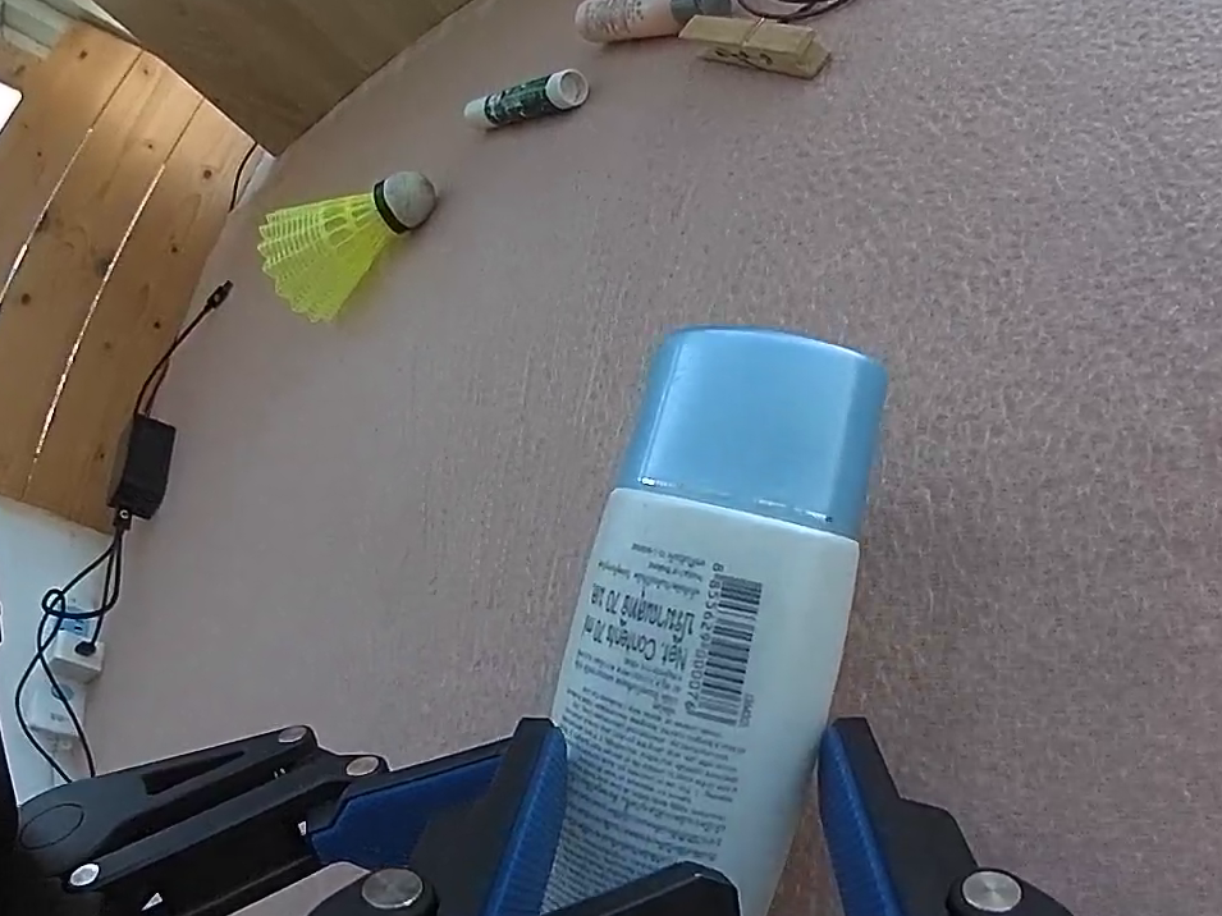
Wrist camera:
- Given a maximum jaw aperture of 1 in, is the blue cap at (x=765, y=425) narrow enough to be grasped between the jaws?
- No.
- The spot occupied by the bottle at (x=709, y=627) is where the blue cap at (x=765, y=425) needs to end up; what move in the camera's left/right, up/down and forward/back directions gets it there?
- Left 0.3 in, then down 1.2 in, then back 0.1 in.
